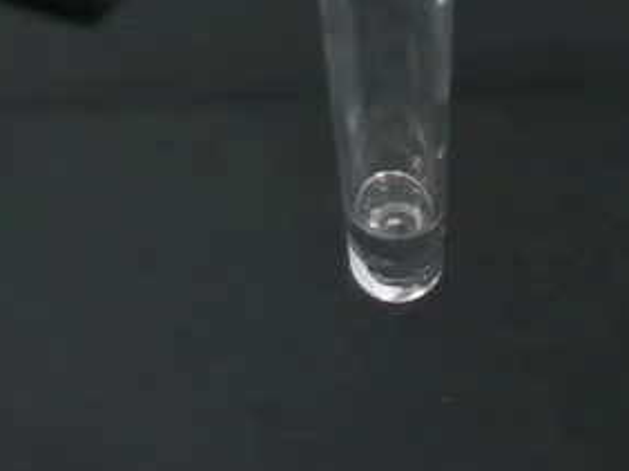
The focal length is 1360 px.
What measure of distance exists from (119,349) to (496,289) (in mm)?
161

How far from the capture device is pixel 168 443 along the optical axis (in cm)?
47.8

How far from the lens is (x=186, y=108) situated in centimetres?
59.5

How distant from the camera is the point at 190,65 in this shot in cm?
61.5

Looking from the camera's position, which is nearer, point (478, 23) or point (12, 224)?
point (12, 224)

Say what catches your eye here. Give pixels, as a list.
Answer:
- test tube (386, 94)

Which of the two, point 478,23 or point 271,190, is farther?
point 478,23

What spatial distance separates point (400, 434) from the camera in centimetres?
50.5

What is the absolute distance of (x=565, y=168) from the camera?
62.6cm

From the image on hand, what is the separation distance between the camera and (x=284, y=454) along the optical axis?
1.597ft

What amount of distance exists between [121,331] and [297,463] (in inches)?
3.19

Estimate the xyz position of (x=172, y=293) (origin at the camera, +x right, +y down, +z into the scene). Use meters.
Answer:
(-0.054, 0.023, 0.524)

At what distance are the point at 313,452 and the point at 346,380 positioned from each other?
0.036 metres

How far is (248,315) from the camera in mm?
525

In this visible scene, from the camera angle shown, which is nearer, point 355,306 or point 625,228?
point 355,306

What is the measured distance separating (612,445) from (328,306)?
11.6 cm

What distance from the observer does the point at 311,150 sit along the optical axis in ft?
1.955

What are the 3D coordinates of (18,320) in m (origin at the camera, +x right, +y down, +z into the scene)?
(-0.108, 0.031, 0.497)
